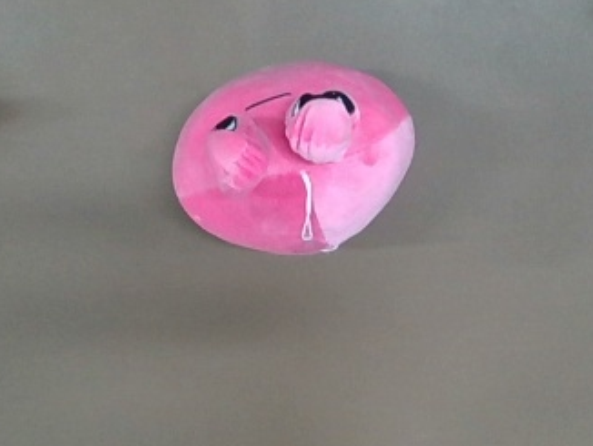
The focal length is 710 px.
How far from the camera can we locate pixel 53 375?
697mm

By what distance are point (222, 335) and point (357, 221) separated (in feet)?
0.70

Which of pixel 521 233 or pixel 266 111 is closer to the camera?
pixel 266 111

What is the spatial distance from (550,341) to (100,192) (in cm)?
43.9

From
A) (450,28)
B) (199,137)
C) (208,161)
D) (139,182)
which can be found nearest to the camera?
(208,161)

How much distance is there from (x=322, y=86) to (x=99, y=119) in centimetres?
24.5

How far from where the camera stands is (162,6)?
614mm

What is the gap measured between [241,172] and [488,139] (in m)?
0.27

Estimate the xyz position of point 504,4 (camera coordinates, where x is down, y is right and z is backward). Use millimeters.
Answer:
(-185, 177, -588)

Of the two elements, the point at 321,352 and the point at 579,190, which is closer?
the point at 579,190

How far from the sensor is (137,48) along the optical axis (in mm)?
624

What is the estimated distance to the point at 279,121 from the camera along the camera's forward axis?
0.49 m

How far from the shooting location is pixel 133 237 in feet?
2.17

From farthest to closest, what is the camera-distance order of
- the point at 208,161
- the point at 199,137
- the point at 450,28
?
the point at 450,28
the point at 199,137
the point at 208,161

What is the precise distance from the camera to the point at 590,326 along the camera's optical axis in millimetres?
640

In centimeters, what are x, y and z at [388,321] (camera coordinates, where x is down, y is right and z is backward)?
(9.2, 8.6, -65.6)

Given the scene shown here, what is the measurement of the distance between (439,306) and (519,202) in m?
0.12

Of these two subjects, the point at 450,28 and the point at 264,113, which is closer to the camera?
the point at 264,113

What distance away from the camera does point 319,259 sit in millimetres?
650

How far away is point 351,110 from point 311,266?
0.22 meters

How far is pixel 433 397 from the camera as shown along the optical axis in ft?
2.19

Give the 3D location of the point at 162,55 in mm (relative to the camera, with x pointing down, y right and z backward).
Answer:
(-146, -116, -623)

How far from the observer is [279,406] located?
68.4cm
